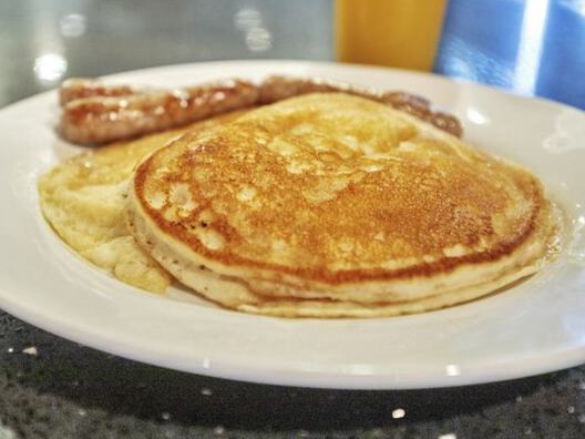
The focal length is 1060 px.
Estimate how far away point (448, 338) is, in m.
0.30
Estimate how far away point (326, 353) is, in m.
0.29
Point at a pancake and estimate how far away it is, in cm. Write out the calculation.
Position in the image: (338, 213)
Endpoints: (129, 200), (554, 223)
Span in the image = sqrt((554 - 129)**2 + (223 - 200)**2) = 426 px
Physical span ~ 13.5 cm
Distance = focal length * physical span / span in the image = 1060 * 13.5 / 426 = 33.6 cm
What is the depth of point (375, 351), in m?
0.29
